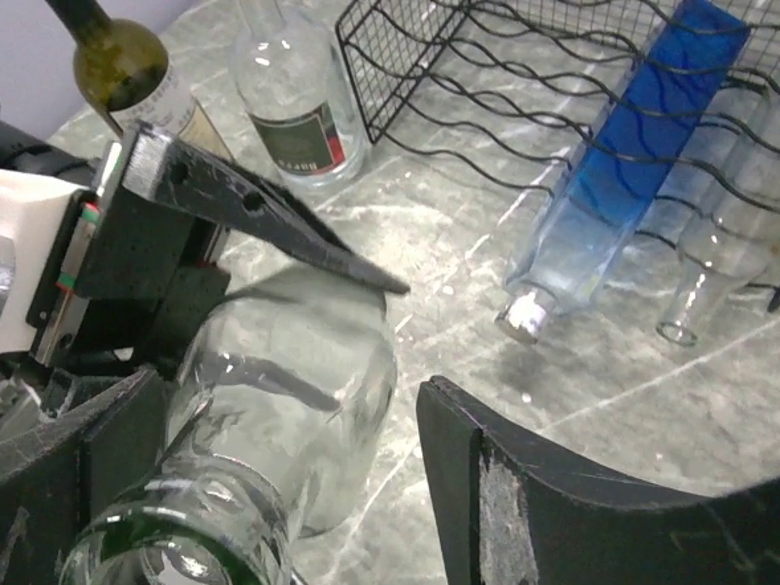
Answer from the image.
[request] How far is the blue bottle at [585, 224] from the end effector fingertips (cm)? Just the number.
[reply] 35
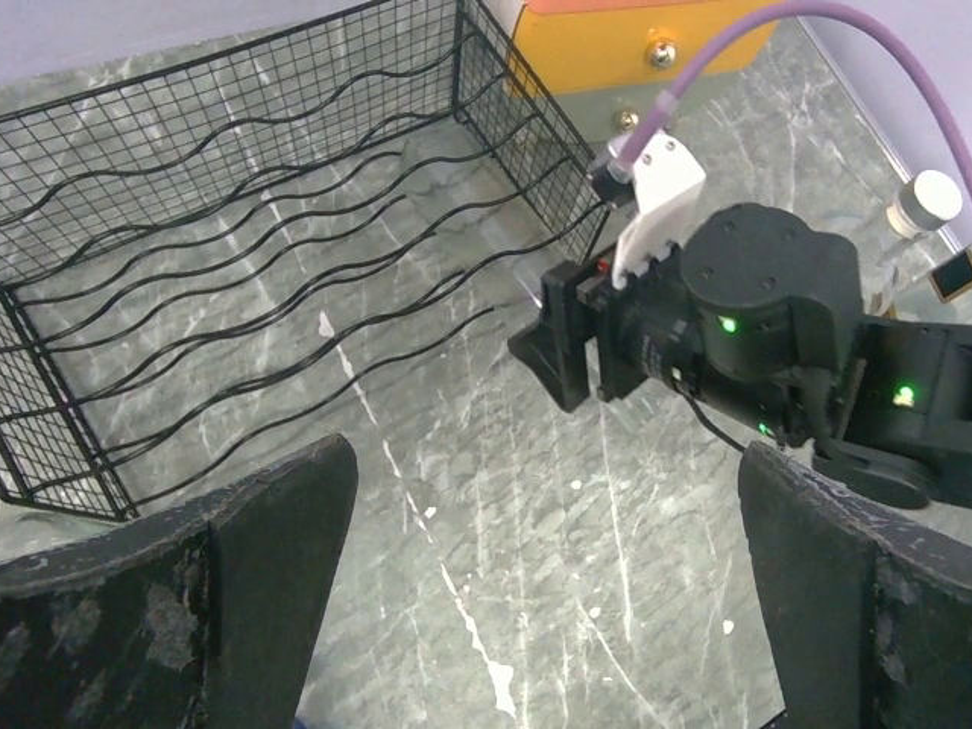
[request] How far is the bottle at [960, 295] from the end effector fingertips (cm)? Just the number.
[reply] 45
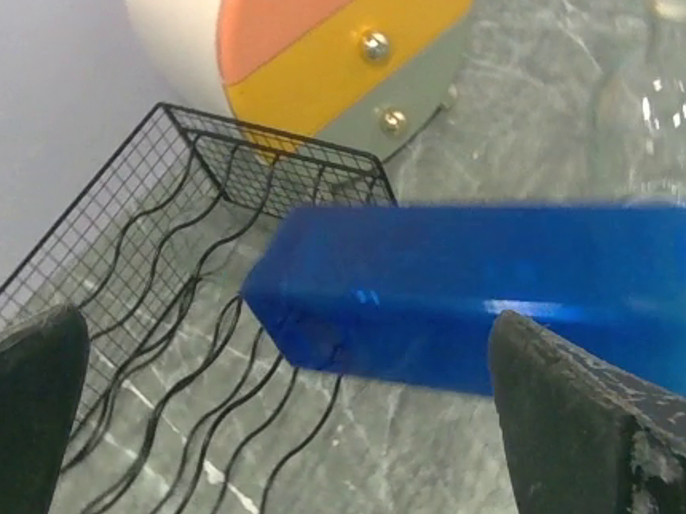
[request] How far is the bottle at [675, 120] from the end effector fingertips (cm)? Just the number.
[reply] 32
